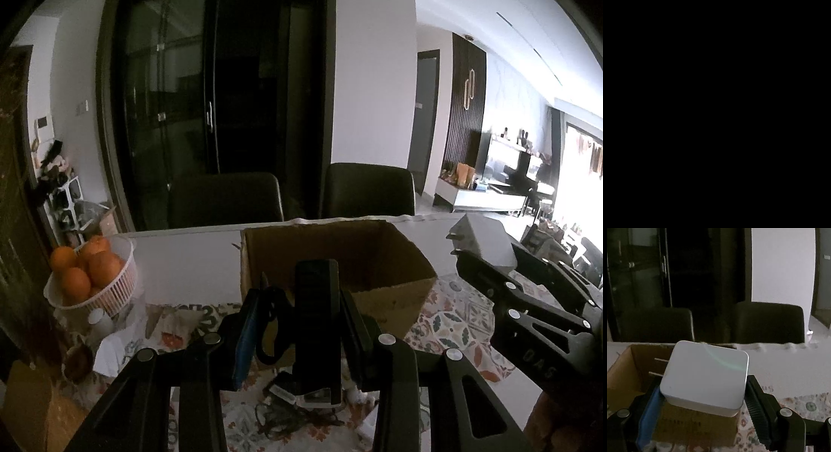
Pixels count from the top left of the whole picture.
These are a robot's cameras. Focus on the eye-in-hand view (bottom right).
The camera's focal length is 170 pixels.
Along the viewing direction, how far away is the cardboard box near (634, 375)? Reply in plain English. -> From the viewpoint of this photo, the cardboard box near (634, 375) is 362 millimetres away.
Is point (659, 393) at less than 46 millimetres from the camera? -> No.
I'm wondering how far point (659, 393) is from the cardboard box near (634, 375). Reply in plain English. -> A straight line from the cardboard box near (634, 375) to point (659, 393) would be 313 millimetres long.
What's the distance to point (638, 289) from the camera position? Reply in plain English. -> From the lens, point (638, 289) is about 1497 millimetres away.
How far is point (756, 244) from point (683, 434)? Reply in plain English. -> The straight-line distance between point (756, 244) and point (683, 434) is 1372 millimetres.
